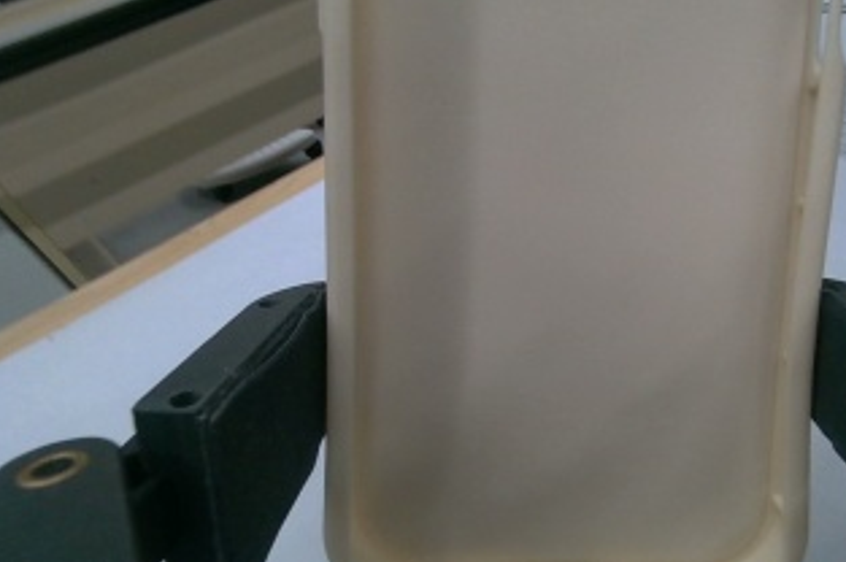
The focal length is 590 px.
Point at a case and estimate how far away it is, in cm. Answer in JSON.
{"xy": [585, 98], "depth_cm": 8.7}
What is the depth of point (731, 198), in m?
0.088
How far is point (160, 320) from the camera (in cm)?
33.7
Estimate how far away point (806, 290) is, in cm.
8.8
